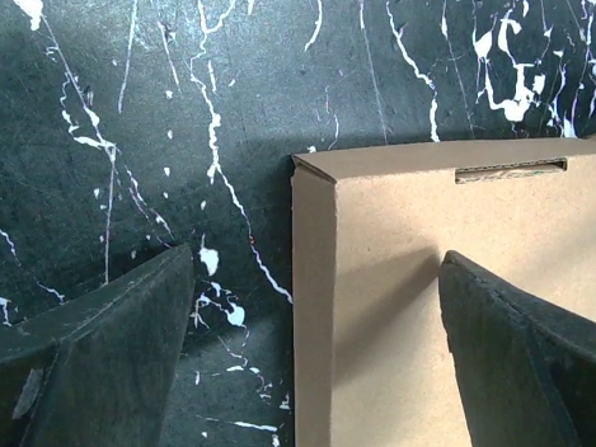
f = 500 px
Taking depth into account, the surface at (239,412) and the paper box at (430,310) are 3.0 inches apart.
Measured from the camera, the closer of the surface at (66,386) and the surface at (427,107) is the surface at (66,386).
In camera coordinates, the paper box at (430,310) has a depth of 6.0 inches.
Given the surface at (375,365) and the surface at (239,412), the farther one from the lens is the surface at (239,412).
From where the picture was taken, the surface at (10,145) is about 5.0 inches away.
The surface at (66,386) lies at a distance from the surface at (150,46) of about 3.6 inches.
